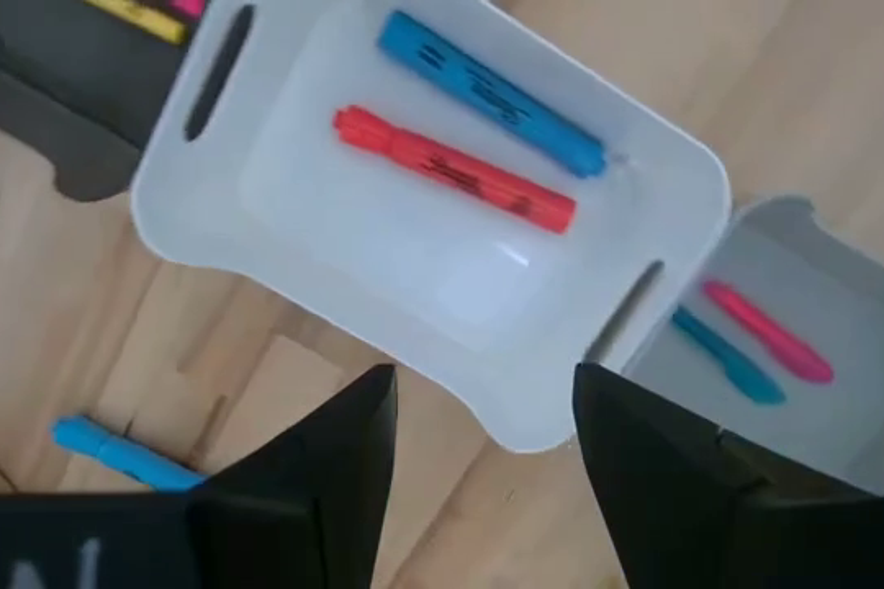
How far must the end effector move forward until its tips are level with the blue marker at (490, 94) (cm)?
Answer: 16.0 centimetres
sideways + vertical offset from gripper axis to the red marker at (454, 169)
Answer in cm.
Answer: Left: 0.5 centimetres; up: 2.8 centimetres
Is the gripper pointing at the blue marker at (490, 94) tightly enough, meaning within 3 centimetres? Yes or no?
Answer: No
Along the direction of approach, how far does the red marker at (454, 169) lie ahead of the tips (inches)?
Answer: 6.2 inches
